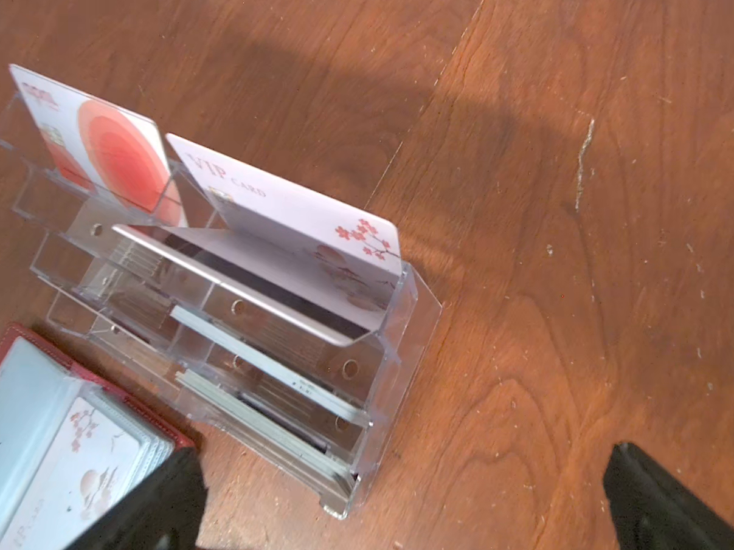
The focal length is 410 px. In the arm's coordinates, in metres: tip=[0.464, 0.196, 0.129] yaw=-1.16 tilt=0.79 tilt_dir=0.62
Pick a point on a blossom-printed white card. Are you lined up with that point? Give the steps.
Blossom-printed white card: pixel (81, 479)
Spot straight below the gripper: (449, 413)
Error right in the picture ≈ -0.196 m
Error up in the picture ≈ -0.032 m
Picture right, in the arm's axes = (cos(yaw), sin(yaw)) = (cos(-1.16), sin(-1.16)) = (0.399, -0.917)
Picture up, in the arm's axes = (-sin(yaw), cos(yaw)) = (0.917, 0.399)
Move = error right × picture right + error up × picture up = -0.196 × (0.399, -0.917) + (-0.032) × (0.917, 0.399) = (-0.108, 0.167) m
Goal = tip + move = (0.464, 0.196) + (-0.108, 0.167) = (0.356, 0.363) m
Length of the move = √((-0.108)² + 0.167²) = 0.199 m
Lined up (within 0.02 m)? 0.199 ≥ 0.02, so no
